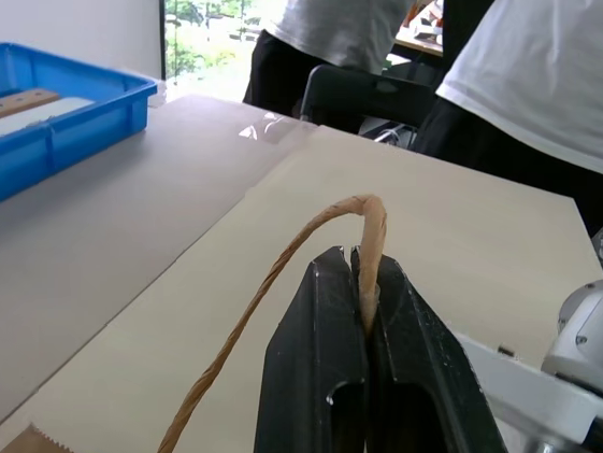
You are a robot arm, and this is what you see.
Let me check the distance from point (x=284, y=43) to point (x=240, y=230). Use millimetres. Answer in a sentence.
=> The real-world distance between point (x=284, y=43) and point (x=240, y=230) is approximately 953 millimetres.
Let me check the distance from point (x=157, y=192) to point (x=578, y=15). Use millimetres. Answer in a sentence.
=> The real-world distance between point (x=157, y=192) and point (x=578, y=15) is approximately 637 millimetres.
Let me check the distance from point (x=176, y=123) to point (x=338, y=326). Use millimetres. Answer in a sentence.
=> The real-world distance between point (x=176, y=123) and point (x=338, y=326) is approximately 597 millimetres.
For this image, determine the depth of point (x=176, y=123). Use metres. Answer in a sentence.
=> In camera coordinates, point (x=176, y=123) has a depth of 0.611 metres.
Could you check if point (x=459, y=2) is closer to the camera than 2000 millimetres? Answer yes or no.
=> Yes.
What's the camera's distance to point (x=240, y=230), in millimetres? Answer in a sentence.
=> Relative to the camera, point (x=240, y=230) sits at a depth of 412 millimetres.
